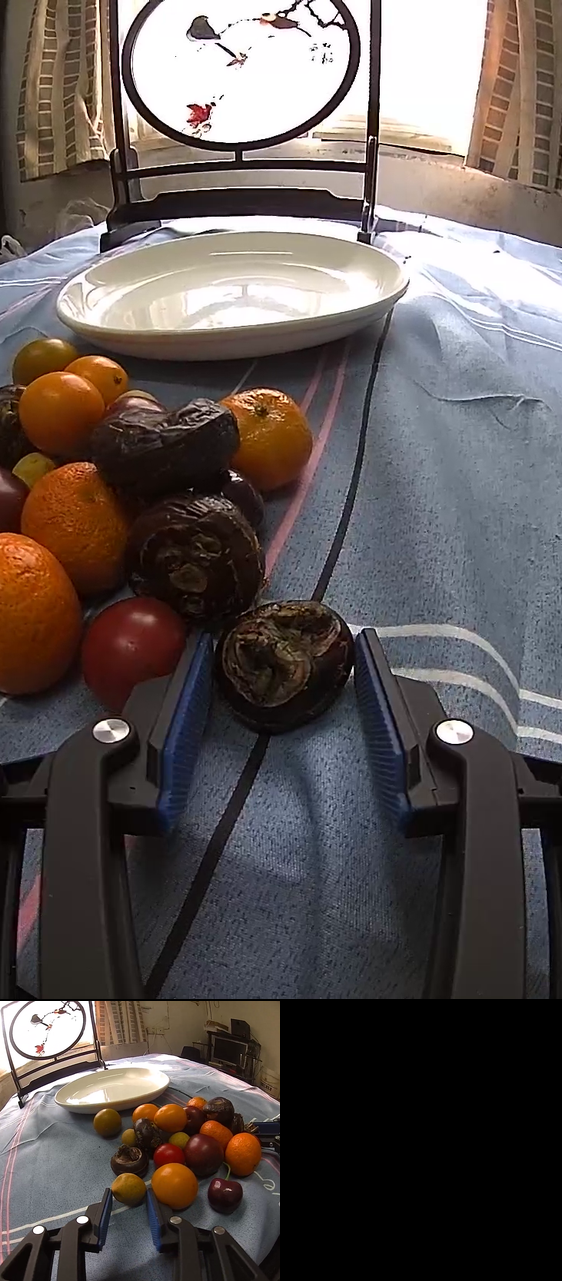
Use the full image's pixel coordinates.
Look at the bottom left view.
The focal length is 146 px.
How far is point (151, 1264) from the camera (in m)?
0.07
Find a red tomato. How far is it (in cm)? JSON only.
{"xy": [169, 1155], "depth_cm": 12.8}
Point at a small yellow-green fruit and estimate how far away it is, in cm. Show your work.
Pixel: (128, 1189)
Endpoints: (121, 1203), (136, 1175)
Size in pixels = sqrt((136 - 121)**2 + (1203 - 1175)**2) = 32 px
True size ~ 2.5 cm
Depth = focal length * true size / size in pixels = 146 * 2.5 / 32 = 11.4 cm
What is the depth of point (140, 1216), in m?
0.12
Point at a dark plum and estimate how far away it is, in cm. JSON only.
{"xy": [204, 1154], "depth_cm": 11.5}
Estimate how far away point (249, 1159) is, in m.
0.10
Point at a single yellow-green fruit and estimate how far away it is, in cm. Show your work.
Pixel: (107, 1122)
Endpoints: (107, 1108), (107, 1137)
Size in pixels = 1137 - 1108 = 29 px
True size ~ 3.9 cm
Depth = focal length * true size / size in pixels = 146 * 3.9 / 29 = 19.6 cm
